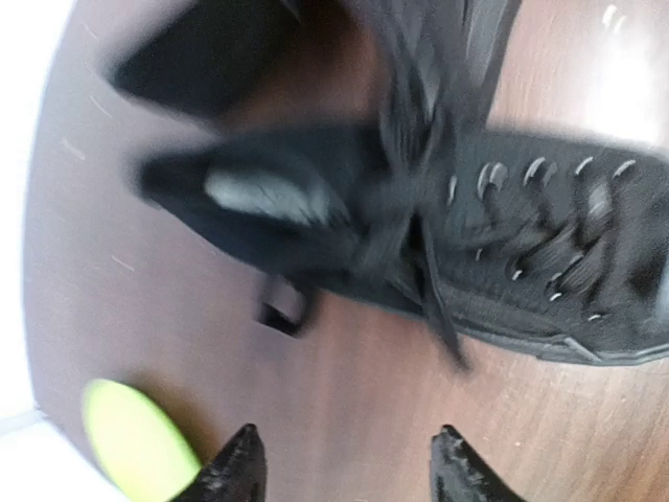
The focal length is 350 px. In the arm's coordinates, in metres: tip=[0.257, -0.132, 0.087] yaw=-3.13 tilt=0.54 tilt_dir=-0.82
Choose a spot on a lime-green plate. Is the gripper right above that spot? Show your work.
Lime-green plate: at (144, 455)
Going straight down, the gripper lands at: (408, 364)
Gap right in the image ~ -0.223 m
Gap up in the image ~ -0.127 m
Image right, in the arm's axes = (cos(yaw), sin(yaw)) = (cos(-3.13), sin(-3.13)) = (-1.000, -0.012)
Image up, in the arm's axes = (-sin(yaw), cos(yaw)) = (0.012, -1.000)
Move = gap right * image right + gap up * image up = -0.223 * (-1.000, -0.012) + (-0.127) * (0.012, -1.000) = (0.221, 0.130) m
Target = tip + move = (0.257, -0.132) + (0.221, 0.130) = (0.478, -0.002) m
Length of the move = sqrt(0.221**2 + 0.130**2) = 0.256 m
Lined up (within 0.02 m)? 0.256 >= 0.02, so no
